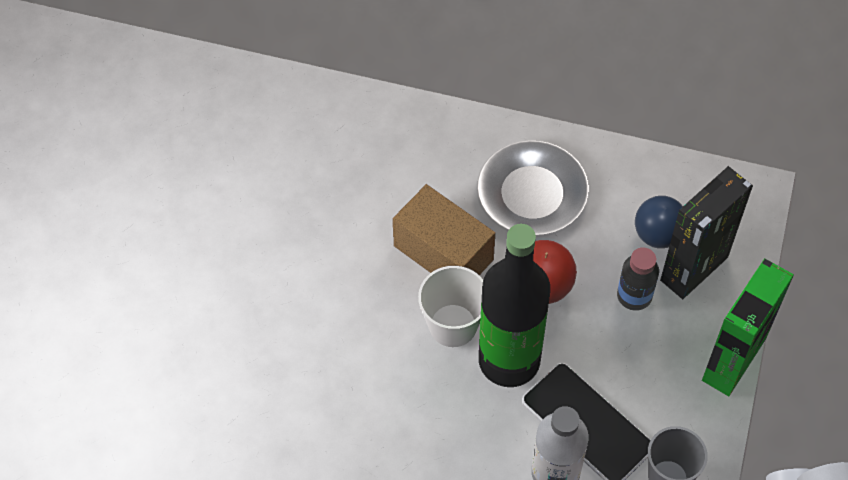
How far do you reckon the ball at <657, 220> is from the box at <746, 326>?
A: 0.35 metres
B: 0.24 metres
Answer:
B
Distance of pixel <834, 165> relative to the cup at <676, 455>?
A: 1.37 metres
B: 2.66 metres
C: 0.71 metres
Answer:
A
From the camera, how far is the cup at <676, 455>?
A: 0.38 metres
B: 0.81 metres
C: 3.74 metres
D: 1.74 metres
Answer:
D
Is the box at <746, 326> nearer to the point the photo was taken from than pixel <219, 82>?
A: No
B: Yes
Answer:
B
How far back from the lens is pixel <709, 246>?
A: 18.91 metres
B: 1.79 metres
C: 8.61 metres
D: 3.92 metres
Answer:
B
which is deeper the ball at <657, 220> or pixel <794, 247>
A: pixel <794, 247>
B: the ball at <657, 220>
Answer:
A
